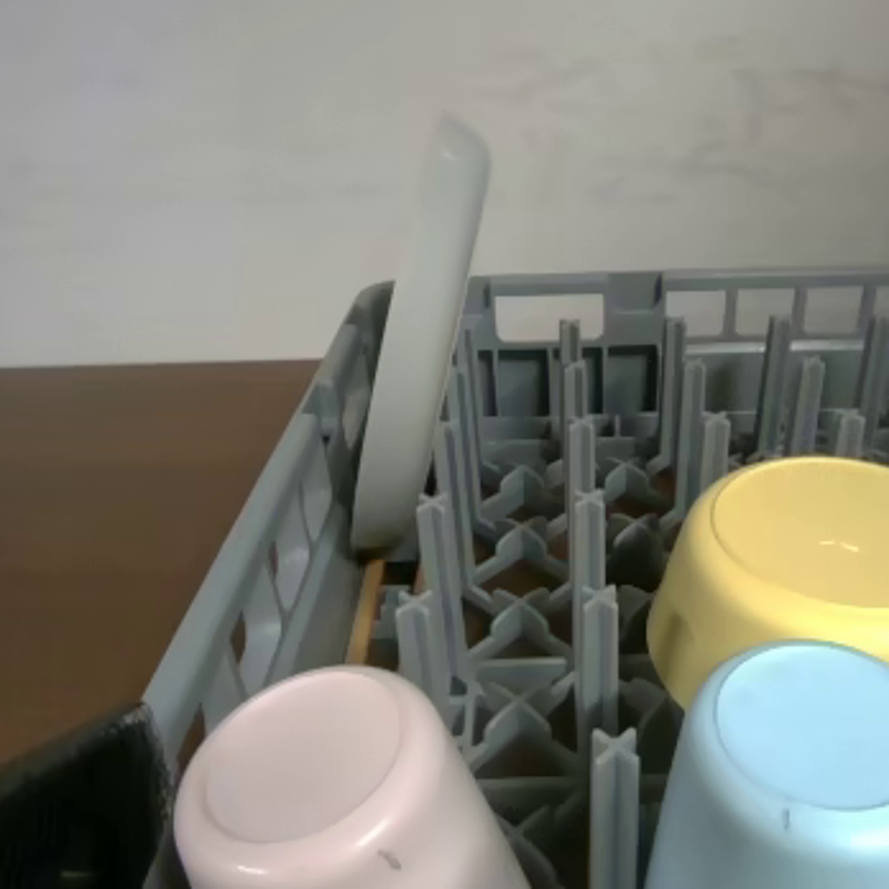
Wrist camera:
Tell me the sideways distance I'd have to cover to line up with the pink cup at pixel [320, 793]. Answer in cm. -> left 4.8cm
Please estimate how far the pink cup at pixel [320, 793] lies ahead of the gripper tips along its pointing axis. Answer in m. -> 0.050m
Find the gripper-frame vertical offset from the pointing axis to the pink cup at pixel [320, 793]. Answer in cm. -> down 6.1cm
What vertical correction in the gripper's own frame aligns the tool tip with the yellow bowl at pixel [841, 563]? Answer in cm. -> down 6.2cm
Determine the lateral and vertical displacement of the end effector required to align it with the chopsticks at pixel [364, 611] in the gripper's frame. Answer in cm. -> left 8.2cm; down 13.5cm
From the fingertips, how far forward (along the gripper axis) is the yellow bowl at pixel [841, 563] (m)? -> 0.136m
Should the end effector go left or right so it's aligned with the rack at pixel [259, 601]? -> left
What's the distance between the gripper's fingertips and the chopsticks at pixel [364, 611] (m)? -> 0.264m
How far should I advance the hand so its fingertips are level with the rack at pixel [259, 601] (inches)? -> 5.5in
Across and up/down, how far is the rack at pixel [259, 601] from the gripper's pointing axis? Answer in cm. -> left 9.2cm; down 7.8cm
